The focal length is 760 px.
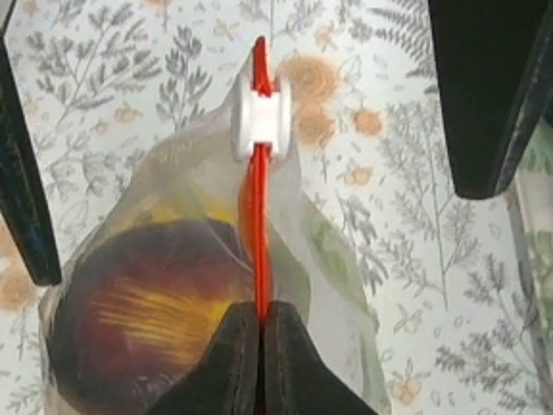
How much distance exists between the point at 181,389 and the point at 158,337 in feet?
0.338

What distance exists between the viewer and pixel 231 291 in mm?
203

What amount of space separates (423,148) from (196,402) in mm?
443

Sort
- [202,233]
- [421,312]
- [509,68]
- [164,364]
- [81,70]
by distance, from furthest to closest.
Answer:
[81,70]
[421,312]
[202,233]
[164,364]
[509,68]

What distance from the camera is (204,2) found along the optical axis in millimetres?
580

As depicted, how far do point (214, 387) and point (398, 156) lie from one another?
1.410 ft

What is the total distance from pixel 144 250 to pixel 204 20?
1.277 ft

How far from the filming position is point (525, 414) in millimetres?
429

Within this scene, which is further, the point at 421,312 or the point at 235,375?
the point at 421,312

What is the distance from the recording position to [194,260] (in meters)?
0.211

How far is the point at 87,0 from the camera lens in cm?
58.0

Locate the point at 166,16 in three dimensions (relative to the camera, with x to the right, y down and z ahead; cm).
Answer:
(-8.4, -14.4, 57.3)

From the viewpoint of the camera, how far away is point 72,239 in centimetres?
47.9

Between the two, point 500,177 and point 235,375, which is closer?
point 235,375

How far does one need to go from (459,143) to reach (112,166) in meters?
0.372

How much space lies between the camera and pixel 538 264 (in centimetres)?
46.8

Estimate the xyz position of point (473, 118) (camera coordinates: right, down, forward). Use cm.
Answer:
(4.1, -1.9, 15.9)

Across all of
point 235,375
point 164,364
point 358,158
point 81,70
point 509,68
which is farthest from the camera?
point 81,70

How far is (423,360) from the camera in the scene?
0.443m

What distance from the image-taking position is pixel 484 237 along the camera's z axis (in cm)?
48.3

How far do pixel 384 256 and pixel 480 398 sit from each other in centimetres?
10.3

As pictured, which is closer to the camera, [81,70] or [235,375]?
[235,375]

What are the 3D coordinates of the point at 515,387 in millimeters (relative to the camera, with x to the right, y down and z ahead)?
(139, 104, 436)
